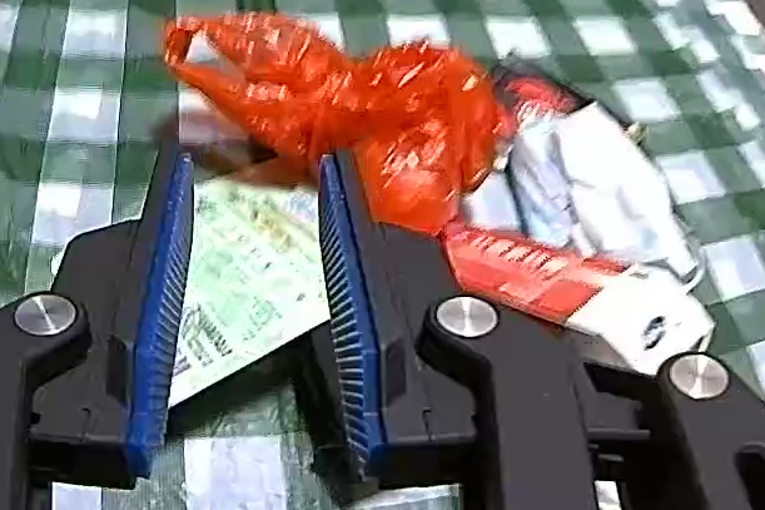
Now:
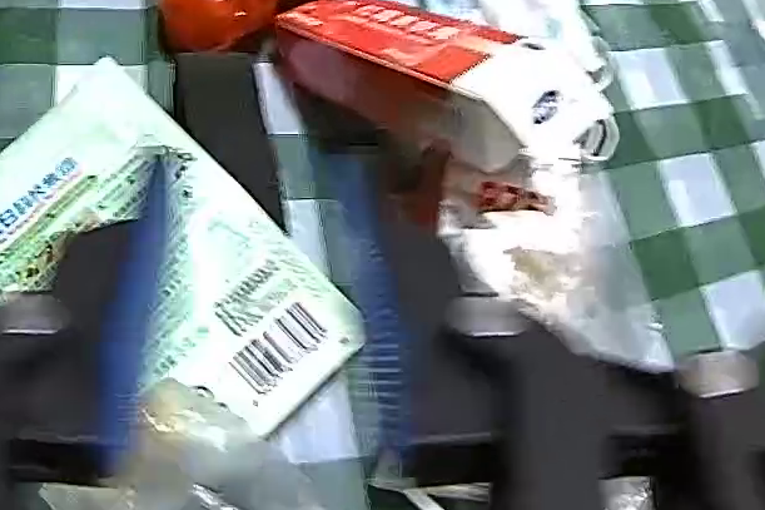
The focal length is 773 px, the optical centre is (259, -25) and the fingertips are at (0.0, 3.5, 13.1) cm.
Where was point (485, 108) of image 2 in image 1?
[600, 341]
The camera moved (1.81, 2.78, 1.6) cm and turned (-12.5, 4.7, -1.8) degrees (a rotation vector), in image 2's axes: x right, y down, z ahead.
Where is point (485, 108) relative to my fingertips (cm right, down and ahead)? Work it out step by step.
In image 1: (600, 341)
Lens distortion: too large to triangulate
Depth by eye ≈ 19.7 cm
Right of the camera ≈ 6.0 cm
Down from the camera ≈ 3.5 cm
Offset = (right, down, depth) - fingertips = (6.0, 3.5, 19.7) - (0.0, 3.5, 13.1) = (6.0, 0.0, 6.6) cm
Between the fingers? no
